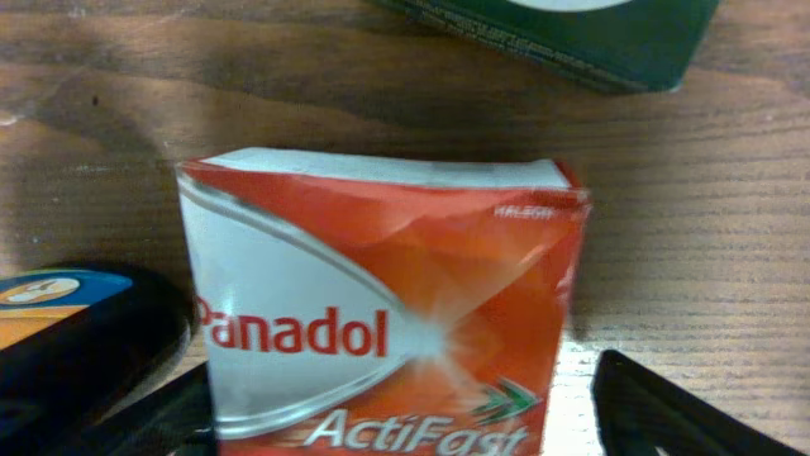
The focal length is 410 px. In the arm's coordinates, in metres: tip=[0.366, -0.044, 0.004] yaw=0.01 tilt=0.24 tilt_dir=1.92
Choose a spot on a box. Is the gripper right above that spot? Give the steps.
Box: pixel (620, 46)
Going straight down, the gripper lands at: (403, 374)
Offset right in the image ≈ 0.036 m
Offset up in the image ≈ 0.069 m
Image right, in the arm's axes = (cos(yaw), sin(yaw)) = (cos(0.01), sin(0.01)) = (1.000, 0.010)
Image up, in the arm's axes = (-sin(yaw), cos(yaw)) = (-0.010, 1.000)
Move = offset right * image right + offset up * image up = 0.036 * (1.000, 0.010) + 0.069 * (-0.010, 1.000) = (0.035, 0.069) m
New position = tip + move = (0.366, -0.044) + (0.035, 0.069) = (0.401, 0.025) m
Length of the move = sqrt(0.035^2 + 0.069^2) = 0.077 m
Lined up (within 0.02 m)? 0.077 >= 0.02, so no
